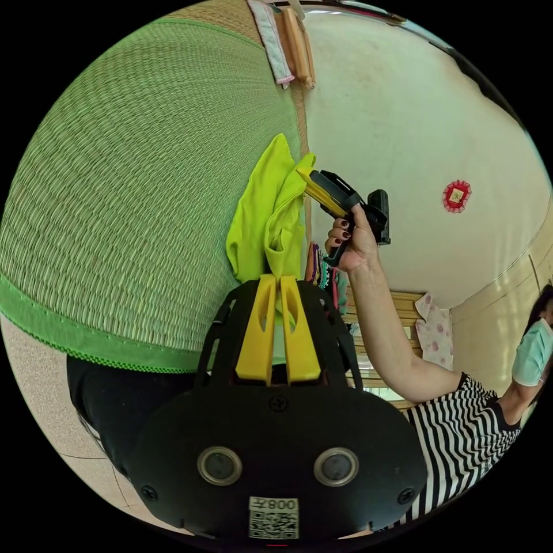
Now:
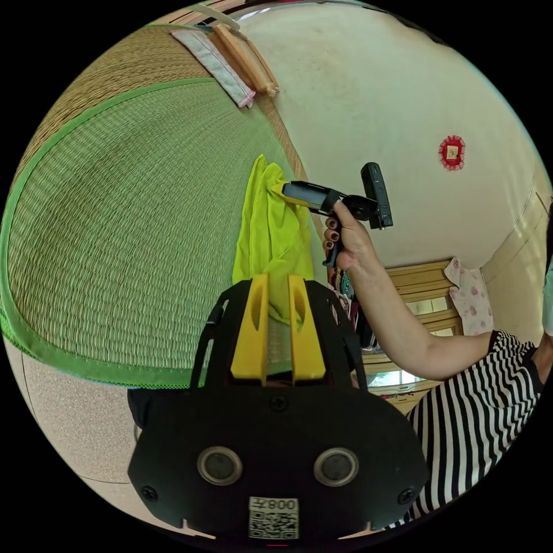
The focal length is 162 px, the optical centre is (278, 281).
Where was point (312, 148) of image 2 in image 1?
[325, 152]
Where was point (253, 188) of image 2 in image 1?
[268, 159]
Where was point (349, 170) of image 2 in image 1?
[353, 184]
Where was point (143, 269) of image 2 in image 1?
[117, 173]
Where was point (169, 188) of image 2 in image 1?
[188, 107]
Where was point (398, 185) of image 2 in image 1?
[395, 211]
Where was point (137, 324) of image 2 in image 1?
[77, 247]
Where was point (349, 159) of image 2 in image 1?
[356, 174]
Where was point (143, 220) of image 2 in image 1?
[146, 121]
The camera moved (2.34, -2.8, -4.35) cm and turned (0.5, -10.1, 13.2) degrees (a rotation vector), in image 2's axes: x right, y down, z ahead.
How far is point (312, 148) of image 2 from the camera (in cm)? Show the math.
Same point in image 1: (325, 152)
Lens distortion: too large to triangulate
Depth by eye ~ 78.4 cm
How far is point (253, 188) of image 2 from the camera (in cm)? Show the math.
Same point in image 1: (268, 159)
Lens distortion: too large to triangulate
Depth by eye ~ 29.5 cm
